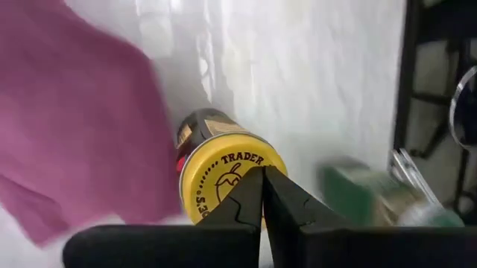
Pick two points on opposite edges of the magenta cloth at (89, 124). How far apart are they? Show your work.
Physical size ≈ 14.3 cm
Edges: (89, 25), (89, 220)
Size in pixels = 220 − 25 = 195 px
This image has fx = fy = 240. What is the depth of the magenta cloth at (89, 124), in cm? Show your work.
Distance = focal length × physical size / size in pixels = 240 × 14.3 / 195 = 17.6 cm
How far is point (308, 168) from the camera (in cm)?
21.8
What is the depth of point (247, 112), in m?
0.191
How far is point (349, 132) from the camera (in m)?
0.217
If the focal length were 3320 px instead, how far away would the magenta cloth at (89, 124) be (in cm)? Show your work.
Distance = focal length × physical size / size in pixels = 3320 × 14.3 / 195 = 243.5 cm
